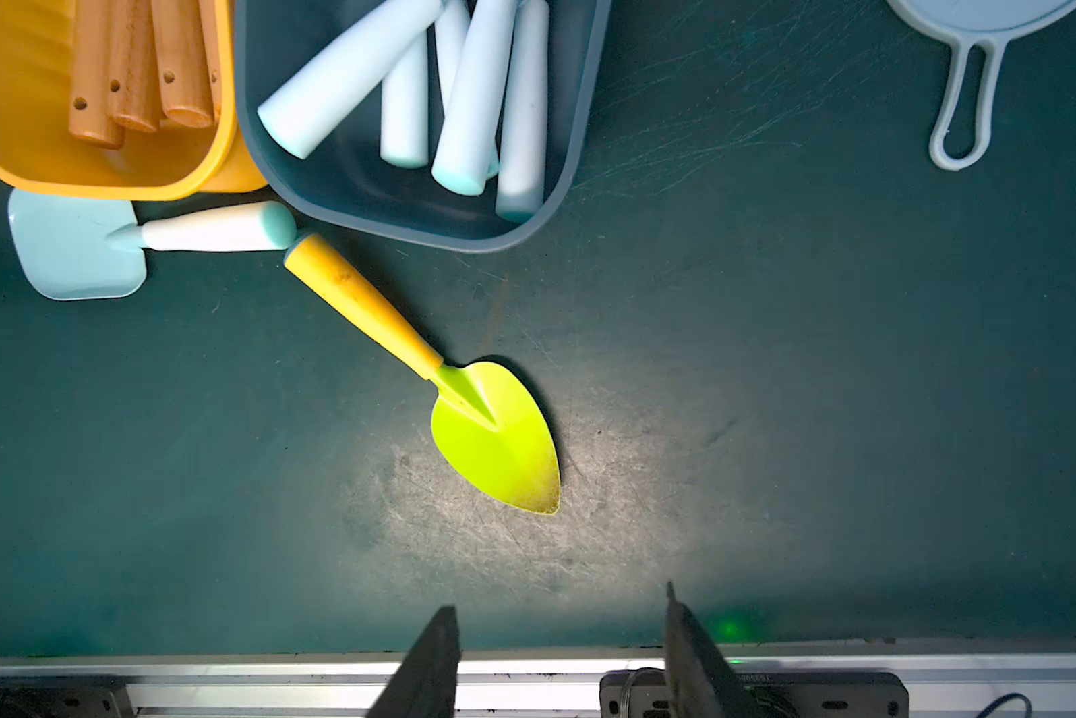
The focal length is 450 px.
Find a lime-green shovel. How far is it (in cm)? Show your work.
Position in the image: (491, 434)
Edge pixels: (365, 278), (556, 509)
Size in pixels = sqrt((556 - 365)**2 + (509 - 278)**2) = 300 px
Actual size ~ 17.8 cm
Distance = focal length * actual size / size in pixels = 450 * 17.8 / 300 = 26.7 cm
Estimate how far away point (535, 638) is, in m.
0.331
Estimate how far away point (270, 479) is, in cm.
32.8
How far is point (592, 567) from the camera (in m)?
0.313
